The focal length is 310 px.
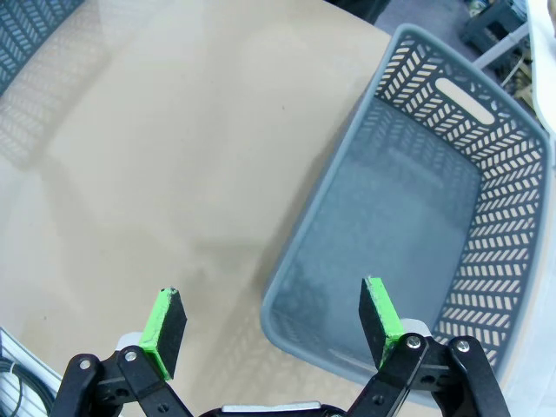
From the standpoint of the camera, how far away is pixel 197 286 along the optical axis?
0.991 ft

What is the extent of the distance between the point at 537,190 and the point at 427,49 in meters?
0.187

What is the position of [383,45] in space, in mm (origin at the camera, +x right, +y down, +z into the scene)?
(149, -243, 385)

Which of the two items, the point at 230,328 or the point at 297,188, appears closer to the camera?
the point at 230,328

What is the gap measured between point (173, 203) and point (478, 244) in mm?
346

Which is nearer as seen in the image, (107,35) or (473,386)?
(473,386)

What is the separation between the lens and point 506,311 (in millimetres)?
232

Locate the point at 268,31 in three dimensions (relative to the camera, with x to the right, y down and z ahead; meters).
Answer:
(-0.013, -0.241, 0.361)

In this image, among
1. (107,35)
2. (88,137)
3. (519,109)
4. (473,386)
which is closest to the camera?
(473,386)

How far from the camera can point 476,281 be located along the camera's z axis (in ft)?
0.969

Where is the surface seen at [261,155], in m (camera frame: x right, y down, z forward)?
(-0.017, -0.067, 0.332)

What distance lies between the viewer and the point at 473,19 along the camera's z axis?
1.512m

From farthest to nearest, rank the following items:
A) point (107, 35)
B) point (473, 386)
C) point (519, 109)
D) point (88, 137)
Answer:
point (107, 35) → point (88, 137) → point (519, 109) → point (473, 386)

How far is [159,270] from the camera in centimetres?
29.9

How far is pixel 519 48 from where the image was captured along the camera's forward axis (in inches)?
54.25

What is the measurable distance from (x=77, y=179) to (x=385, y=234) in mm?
346

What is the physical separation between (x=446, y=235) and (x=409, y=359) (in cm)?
31.2

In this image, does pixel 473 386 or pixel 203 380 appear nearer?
pixel 473 386

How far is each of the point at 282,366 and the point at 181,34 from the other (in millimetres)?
409

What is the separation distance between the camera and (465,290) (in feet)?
1.006

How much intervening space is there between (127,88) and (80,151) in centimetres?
9.2

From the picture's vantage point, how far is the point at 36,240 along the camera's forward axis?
28.2 cm

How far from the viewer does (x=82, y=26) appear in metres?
0.329
